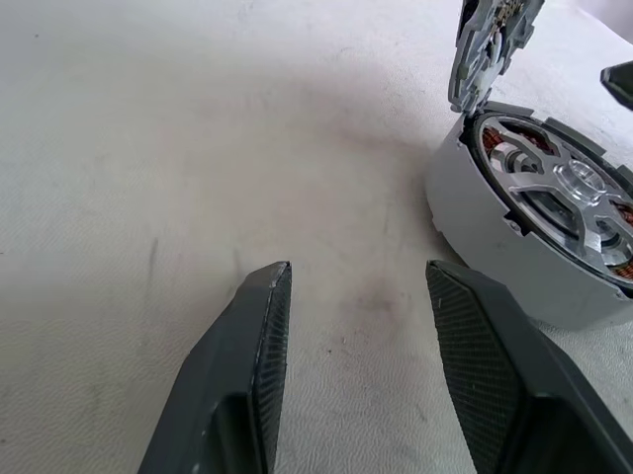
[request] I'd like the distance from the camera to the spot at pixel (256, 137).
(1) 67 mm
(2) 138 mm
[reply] 2
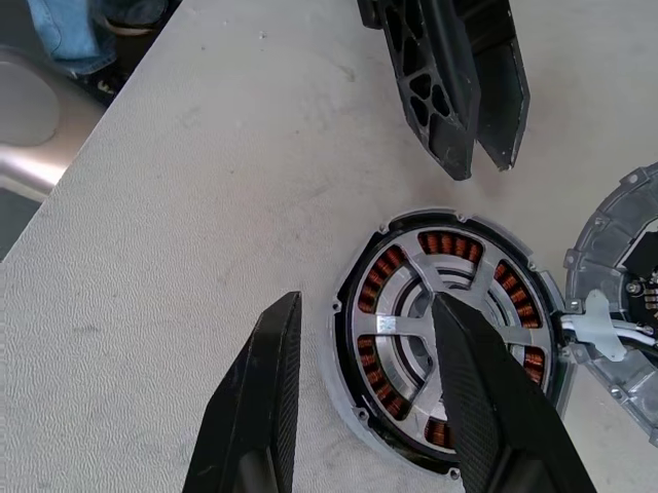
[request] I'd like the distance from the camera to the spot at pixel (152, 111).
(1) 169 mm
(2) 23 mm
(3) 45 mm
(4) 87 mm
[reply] 1
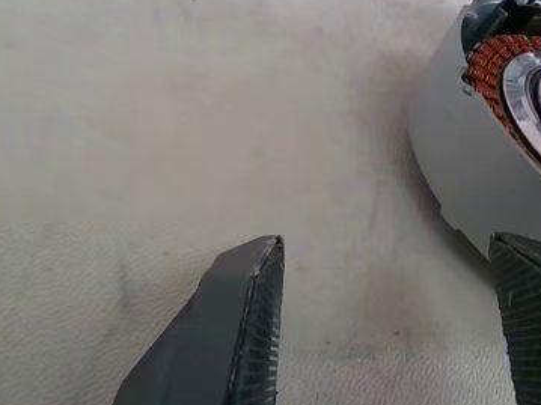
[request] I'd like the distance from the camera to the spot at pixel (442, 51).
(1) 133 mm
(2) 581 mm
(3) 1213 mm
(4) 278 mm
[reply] 1
